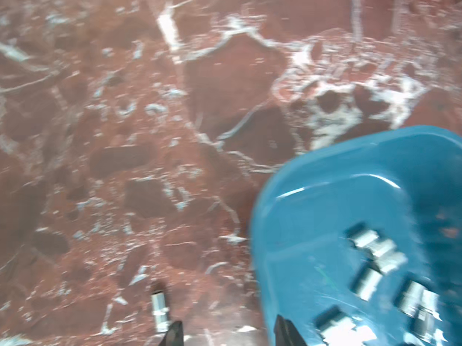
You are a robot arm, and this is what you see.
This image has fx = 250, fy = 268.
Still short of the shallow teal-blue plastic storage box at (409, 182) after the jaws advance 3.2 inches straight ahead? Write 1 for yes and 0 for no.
1

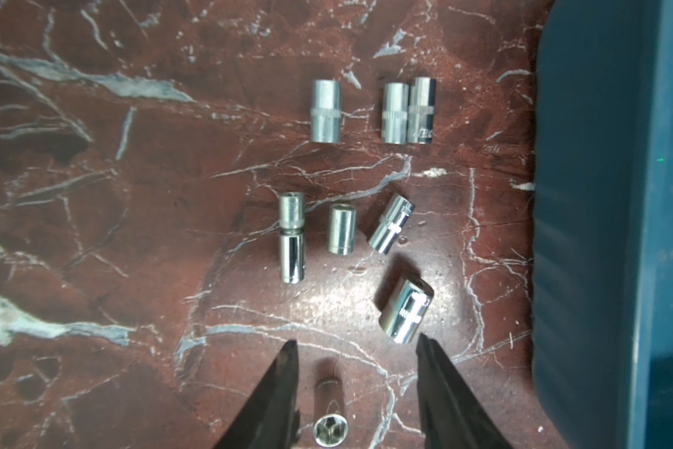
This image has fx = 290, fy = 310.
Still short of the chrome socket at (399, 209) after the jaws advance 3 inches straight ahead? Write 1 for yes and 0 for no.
0

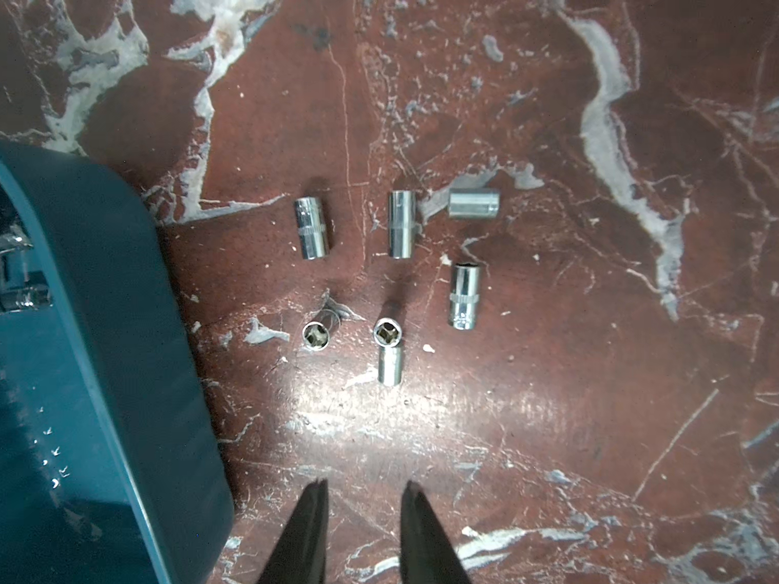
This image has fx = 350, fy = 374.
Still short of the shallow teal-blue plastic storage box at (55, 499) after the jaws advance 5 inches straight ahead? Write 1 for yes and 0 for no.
0

